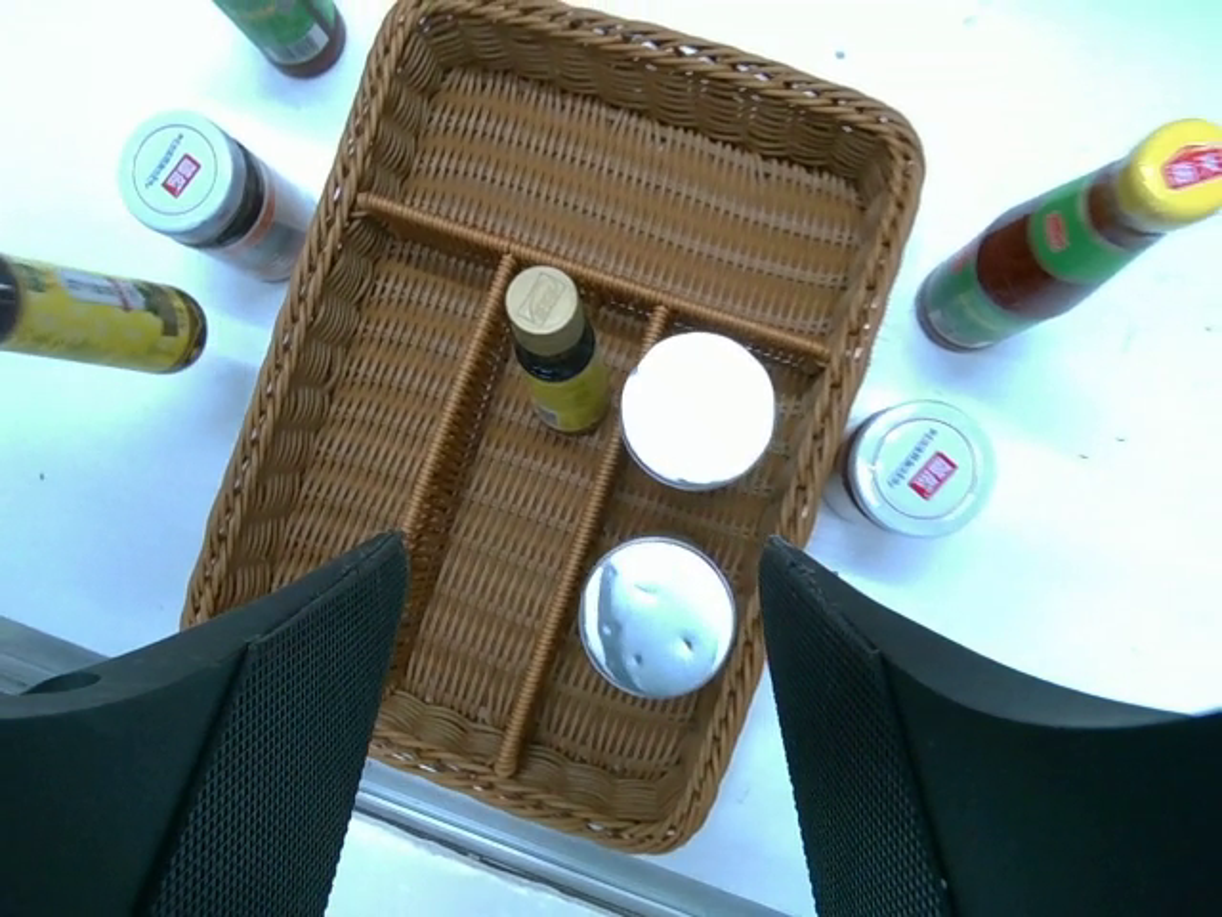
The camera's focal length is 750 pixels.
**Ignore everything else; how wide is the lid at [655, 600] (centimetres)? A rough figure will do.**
6 centimetres.

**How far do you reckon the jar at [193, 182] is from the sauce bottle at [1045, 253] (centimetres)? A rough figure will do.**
39 centimetres.

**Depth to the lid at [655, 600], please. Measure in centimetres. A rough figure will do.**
28 centimetres.

